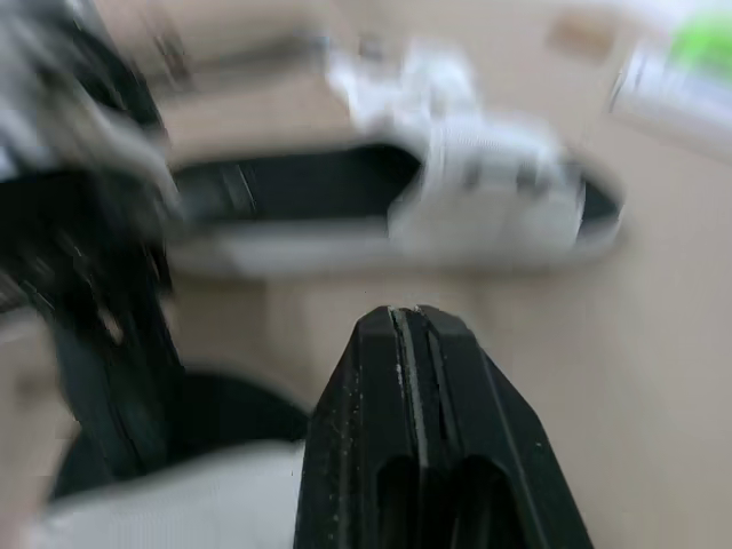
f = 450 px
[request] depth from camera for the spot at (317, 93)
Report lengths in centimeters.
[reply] 34.0
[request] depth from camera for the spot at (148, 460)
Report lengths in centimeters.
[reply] 13.1
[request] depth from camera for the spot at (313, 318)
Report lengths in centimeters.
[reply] 21.0
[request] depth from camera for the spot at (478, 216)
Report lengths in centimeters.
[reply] 20.4
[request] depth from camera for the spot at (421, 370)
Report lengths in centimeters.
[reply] 6.7
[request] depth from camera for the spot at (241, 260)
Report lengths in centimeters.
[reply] 20.4
